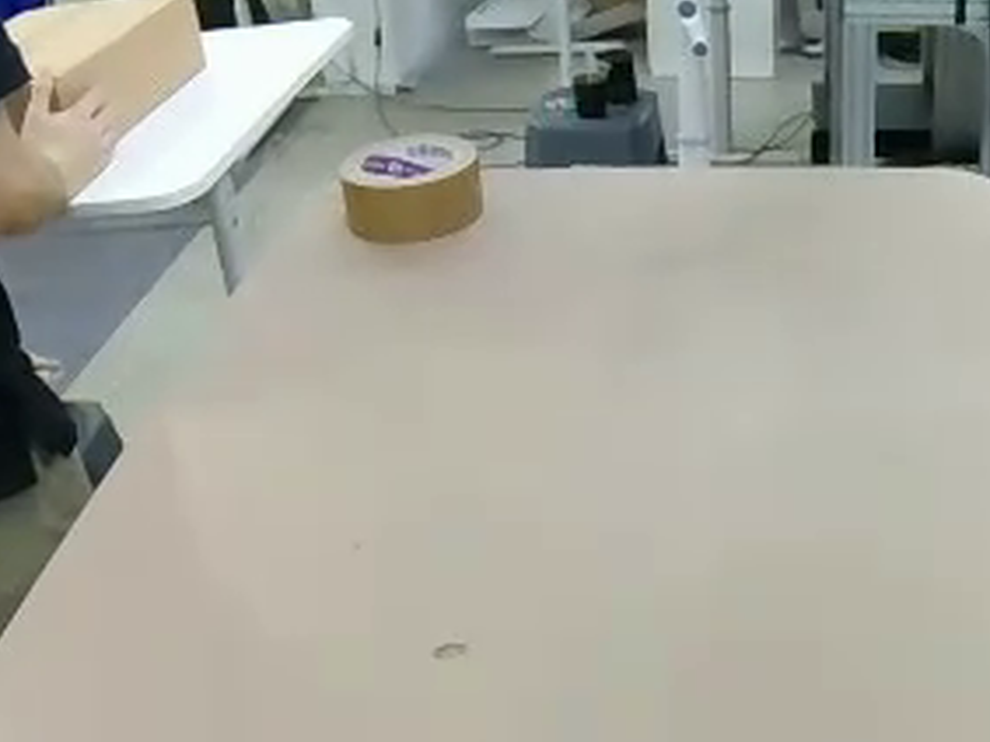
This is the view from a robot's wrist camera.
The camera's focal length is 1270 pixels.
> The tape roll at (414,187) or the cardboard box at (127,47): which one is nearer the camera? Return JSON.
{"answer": "tape roll"}
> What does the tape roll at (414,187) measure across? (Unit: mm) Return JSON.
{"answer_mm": 107}
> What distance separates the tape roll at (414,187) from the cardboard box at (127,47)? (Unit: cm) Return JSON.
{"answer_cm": 56.7}
